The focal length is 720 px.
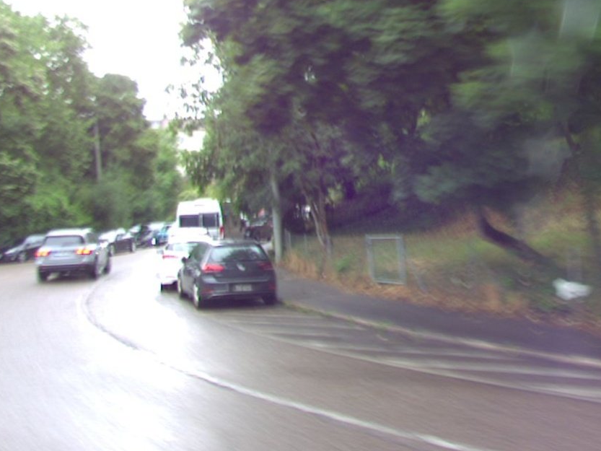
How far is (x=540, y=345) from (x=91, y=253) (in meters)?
18.9

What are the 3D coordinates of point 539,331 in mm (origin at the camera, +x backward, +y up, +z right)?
(-10840, -1610, 3732)

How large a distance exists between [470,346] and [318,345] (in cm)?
246

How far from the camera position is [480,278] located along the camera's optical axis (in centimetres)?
1415

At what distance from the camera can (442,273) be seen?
50.7ft

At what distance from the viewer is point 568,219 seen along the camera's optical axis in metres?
20.3

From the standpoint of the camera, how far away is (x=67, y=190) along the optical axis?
54888mm

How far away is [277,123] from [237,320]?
4677 millimetres

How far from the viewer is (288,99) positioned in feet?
38.0

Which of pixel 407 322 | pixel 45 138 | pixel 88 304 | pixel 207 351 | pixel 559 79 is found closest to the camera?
pixel 559 79

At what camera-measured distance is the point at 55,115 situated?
55.1 m

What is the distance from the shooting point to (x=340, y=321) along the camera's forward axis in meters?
13.5

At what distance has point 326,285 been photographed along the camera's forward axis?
18.7 m

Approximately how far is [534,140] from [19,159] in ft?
131

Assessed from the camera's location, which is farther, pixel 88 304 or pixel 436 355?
pixel 88 304

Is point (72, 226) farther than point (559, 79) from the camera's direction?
Yes

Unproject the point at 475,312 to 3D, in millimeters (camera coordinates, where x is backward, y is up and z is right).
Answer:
(-12651, -1513, 3171)

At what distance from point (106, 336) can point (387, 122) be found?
625 centimetres

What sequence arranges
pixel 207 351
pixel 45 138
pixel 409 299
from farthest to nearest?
1. pixel 45 138
2. pixel 409 299
3. pixel 207 351

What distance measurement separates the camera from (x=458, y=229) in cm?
2381

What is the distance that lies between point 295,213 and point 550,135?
1715cm

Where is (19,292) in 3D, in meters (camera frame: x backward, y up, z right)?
(-24.44, -2.10, -8.85)

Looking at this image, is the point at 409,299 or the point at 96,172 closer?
the point at 409,299
